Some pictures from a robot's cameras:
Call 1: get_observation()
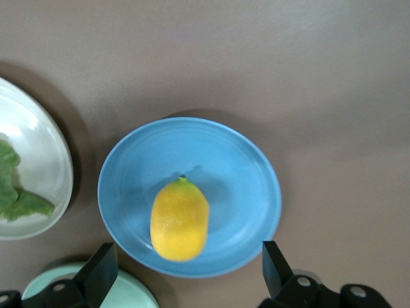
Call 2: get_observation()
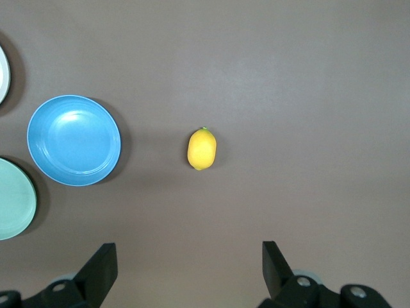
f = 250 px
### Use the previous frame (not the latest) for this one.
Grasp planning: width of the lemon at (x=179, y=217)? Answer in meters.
0.056

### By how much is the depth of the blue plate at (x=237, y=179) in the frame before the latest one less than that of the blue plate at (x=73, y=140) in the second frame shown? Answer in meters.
0.279

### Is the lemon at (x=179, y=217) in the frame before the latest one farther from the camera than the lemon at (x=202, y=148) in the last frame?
nope

